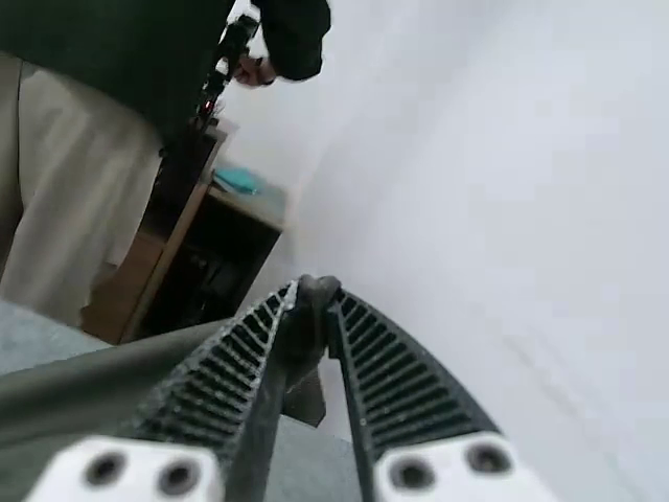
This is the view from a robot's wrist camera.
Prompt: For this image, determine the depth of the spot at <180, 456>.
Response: 3.0 inches

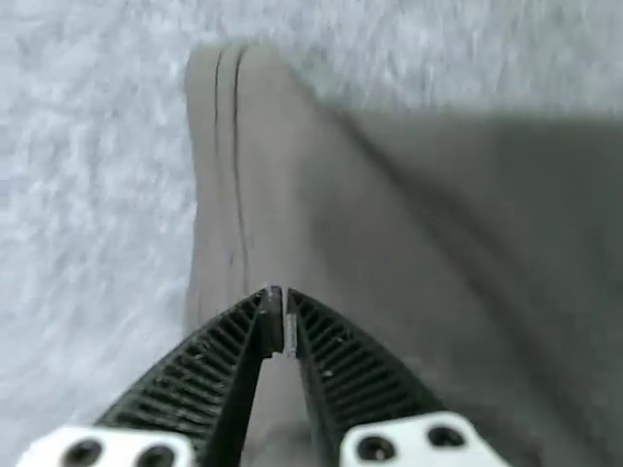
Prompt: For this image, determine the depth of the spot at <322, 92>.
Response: 6.3 inches

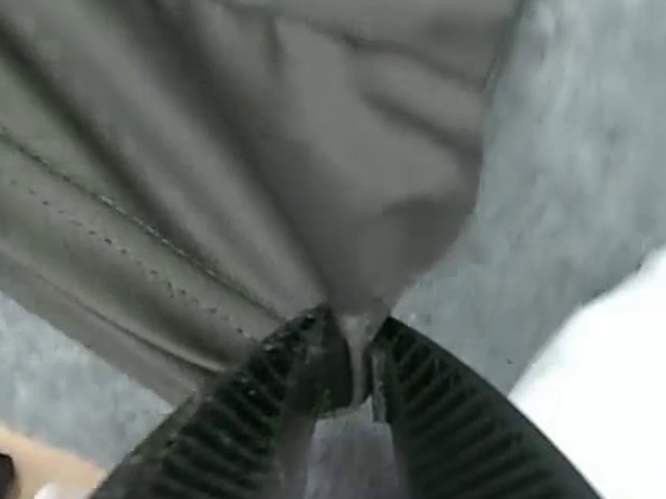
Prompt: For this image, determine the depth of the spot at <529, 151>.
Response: 8.5 inches

